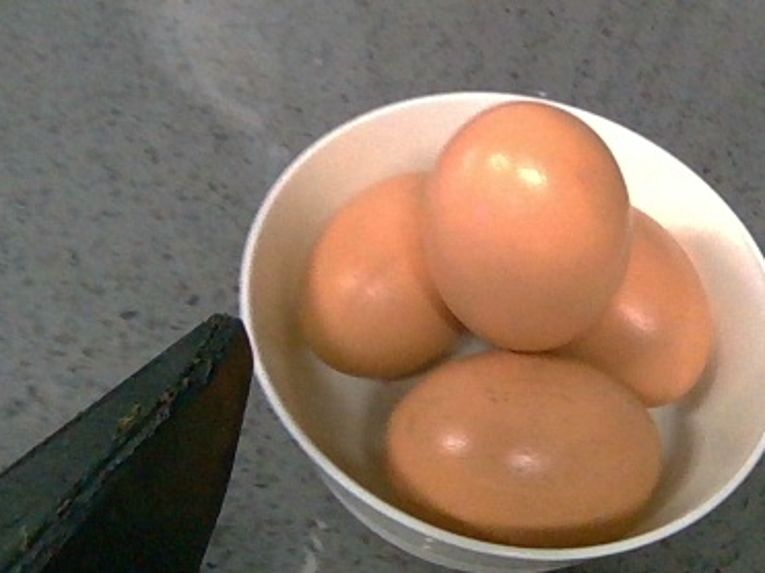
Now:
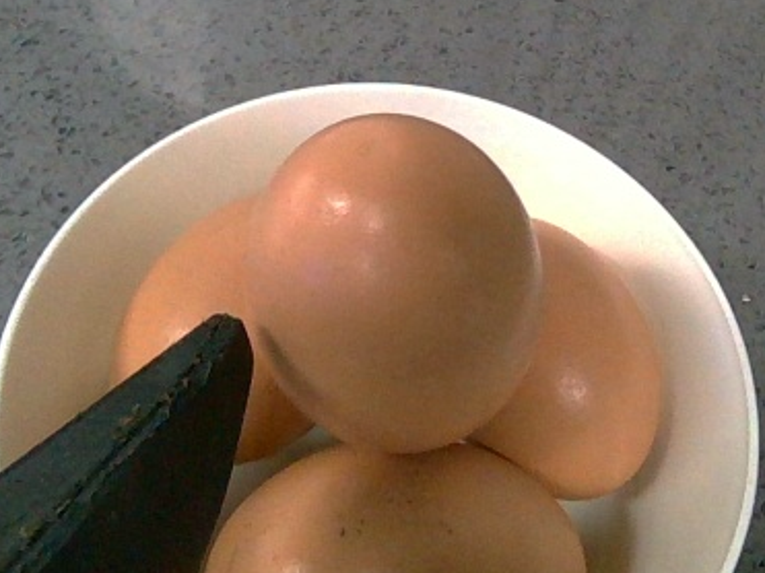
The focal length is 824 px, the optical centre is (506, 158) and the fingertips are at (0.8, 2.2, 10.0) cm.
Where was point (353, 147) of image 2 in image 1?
[507, 124]
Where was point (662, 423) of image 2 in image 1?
[713, 352]
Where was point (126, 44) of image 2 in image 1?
[259, 69]
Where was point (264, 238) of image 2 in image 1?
[442, 190]
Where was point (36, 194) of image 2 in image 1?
[204, 185]
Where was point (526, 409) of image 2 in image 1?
[615, 334]
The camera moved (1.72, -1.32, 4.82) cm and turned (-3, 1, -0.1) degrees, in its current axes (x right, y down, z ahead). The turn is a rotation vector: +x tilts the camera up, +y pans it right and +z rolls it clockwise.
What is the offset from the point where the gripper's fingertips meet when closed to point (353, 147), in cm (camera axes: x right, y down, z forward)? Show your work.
In image 1: (507, 124)
Lens distortion: small
With the camera's turn undone = (507, 124) rotated by (3, -1, 0.1) degrees = (493, 81)
Parallax in x = 493 − 353 = 140 px
Pixels from centre = 493 − 506 = -13 px
Depth = (focal length × move right − pixels from centre × move ahead) ÷ parallax = (824 × 1.72 − (-13) × 4.82) ÷ 140 = (1417.28 − (-62.66)) ÷ 140 = 1479.94 ÷ 140 = 10.6 cm
Right of the camera = (x − centre x) × depth ÷ focal length = (353 − 506) × 10.6 ÷ 824 = -2.0 cm
Down from the camera = (y − centre y) × depth ÷ focal length = (147 − 158) × 10.6 ÷ 824 = -0.1 cm
Offset = (right, down, depth) − fingertips = (-2.0, -0.1, 10.6) − (0.8, 2.2, 10.0) = (-2.8, -2.3, 0.6) cm
Is that point where the fingertips would close? no
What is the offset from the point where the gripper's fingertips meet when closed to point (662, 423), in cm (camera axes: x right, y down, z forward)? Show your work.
In image 1: (713, 352)
Lens distortion: small
With the camera's turn undone = (713, 352) rotated by (3, -1, 0.1) degrees = (695, 307)
Parallax in y = 307 − 423 = -116 px
Pixels from centre = 307 − 158 = 149 px
Depth = (focal length × move down − pixels from centre × move ahead) ÷ parallax = (824 × (-1.32) − 149 × 4.82) ÷ (-116) = (-1087.68 − 718.18) ÷ (-116) = -1805.86 ÷ (-116) = 15.6 cm
Right of the camera = (x − centre x) × depth ÷ focal length = (662 − 506) × 15.6 ÷ 824 = 3.0 cm
Down from the camera = (y − centre y) × depth ÷ focal length = (423 − 158) × 15.6 ÷ 824 = 5.0 cm
Offset = (right, down, depth) − fingertips = (3.0, 5.0, 15.6) − (0.8, 2.2, 10.0) = (2.2, 2.8, 5.6) cm
Is that point where the fingertips would close? no
